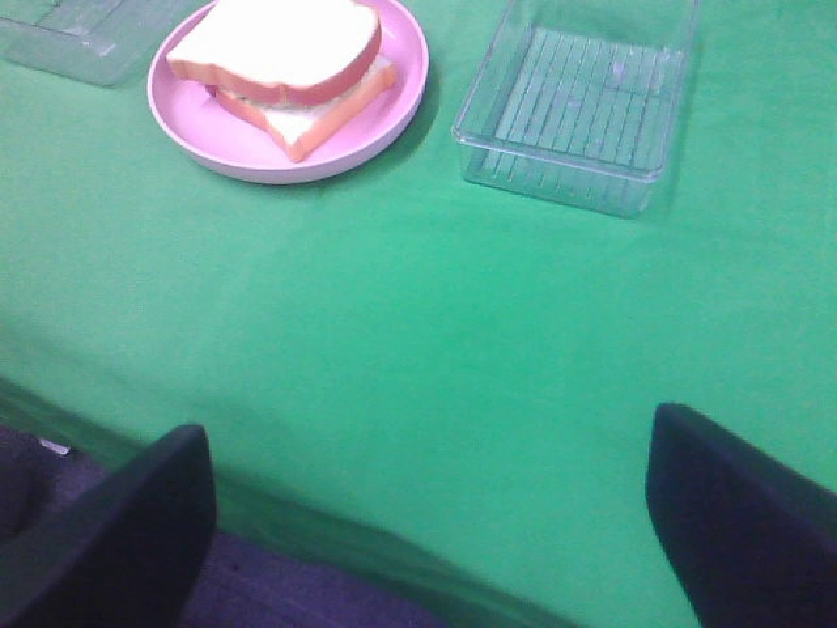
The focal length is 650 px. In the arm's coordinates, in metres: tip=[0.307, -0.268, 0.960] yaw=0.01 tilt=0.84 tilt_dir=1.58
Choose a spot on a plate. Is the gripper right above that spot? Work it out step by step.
Plate: at (219, 140)
Spot straight below the gripper: (411, 591)
Offset right in the picture ≈ -0.141 m
Offset up in the picture ≈ 0.298 m
Picture right, in the arm's axes = (cos(yaw), sin(yaw)) = (cos(0.01), sin(0.01)) = (1.000, 0.010)
Picture up, in the arm's axes = (-sin(yaw), cos(yaw)) = (-0.010, 1.000)
Move = offset right × picture right + offset up × picture up = -0.141 × (1.000, 0.010) + 0.298 × (-0.010, 1.000) = (-0.144, 0.297) m
Target = tip + move = (0.307, -0.268) + (-0.144, 0.297) = (0.163, 0.029) m
Length of the move = √((-0.144)² + 0.297²) = 0.330 m
Lined up (within 0.02 m)? 0.330 ≥ 0.02, so no
